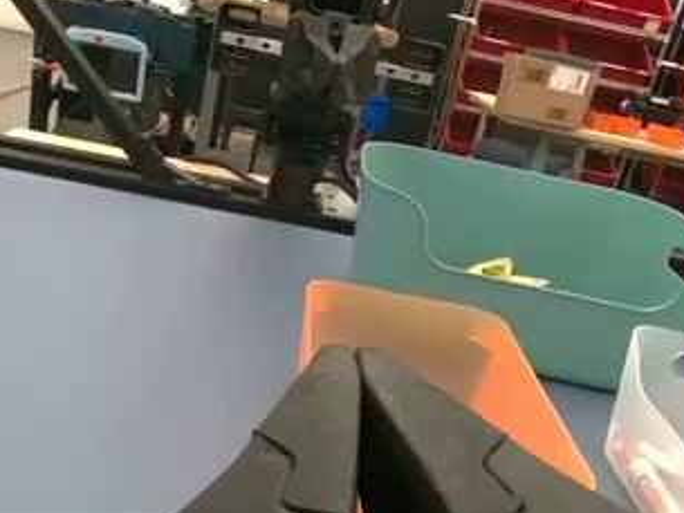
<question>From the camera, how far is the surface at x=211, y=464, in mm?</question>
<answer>About 371 millimeters</answer>
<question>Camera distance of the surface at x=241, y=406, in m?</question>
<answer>About 0.427 meters</answer>
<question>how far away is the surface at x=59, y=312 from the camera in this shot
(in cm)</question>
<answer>About 47.6 centimeters</answer>
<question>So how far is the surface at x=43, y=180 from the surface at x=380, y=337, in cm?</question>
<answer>About 42.1 centimeters</answer>
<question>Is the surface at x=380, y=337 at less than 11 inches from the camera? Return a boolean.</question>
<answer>False</answer>
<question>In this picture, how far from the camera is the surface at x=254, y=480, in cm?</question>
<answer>About 6.6 centimeters</answer>
